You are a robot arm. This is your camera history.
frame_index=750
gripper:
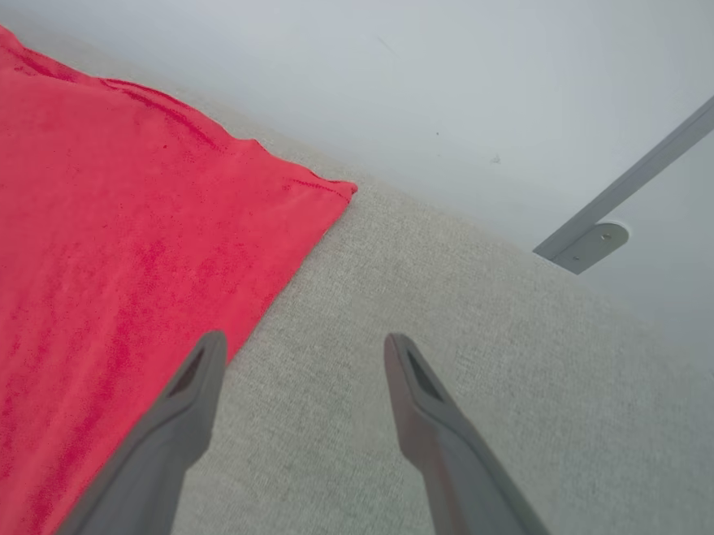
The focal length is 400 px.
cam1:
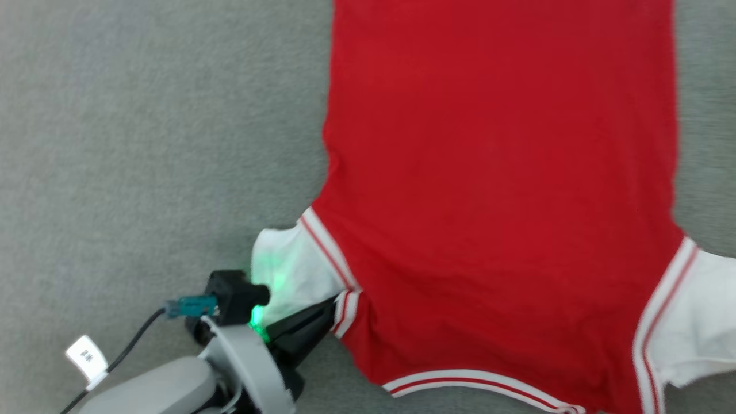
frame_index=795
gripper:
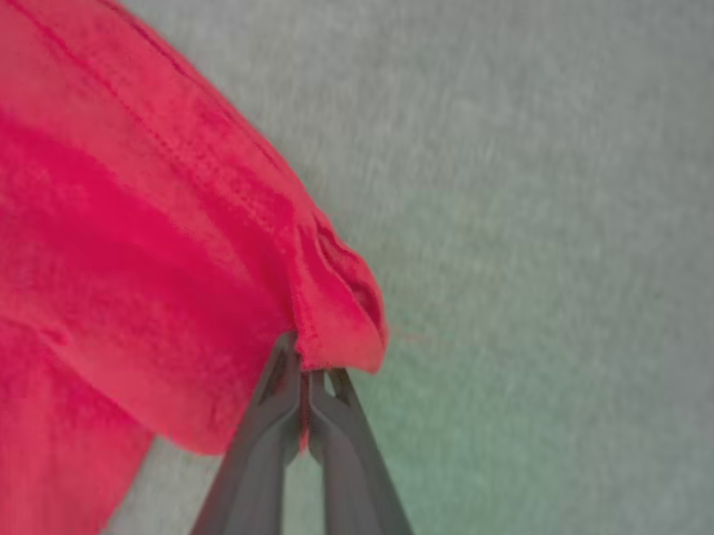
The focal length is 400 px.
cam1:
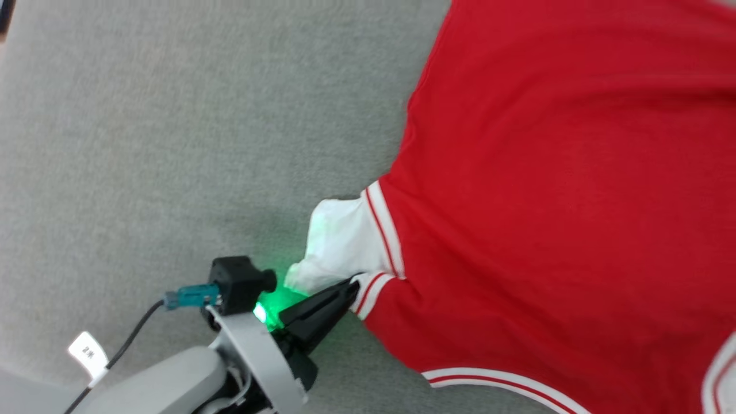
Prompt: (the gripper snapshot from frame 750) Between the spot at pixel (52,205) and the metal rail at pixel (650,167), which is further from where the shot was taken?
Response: The metal rail at pixel (650,167).

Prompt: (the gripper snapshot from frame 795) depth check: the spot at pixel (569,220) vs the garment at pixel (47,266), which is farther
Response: The spot at pixel (569,220).

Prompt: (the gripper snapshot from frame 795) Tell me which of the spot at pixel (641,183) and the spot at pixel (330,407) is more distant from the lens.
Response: The spot at pixel (641,183).

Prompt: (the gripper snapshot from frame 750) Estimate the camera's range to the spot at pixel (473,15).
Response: About 333 mm.

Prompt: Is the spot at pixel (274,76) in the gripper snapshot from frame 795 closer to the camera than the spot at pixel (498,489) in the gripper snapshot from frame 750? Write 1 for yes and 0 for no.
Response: 0

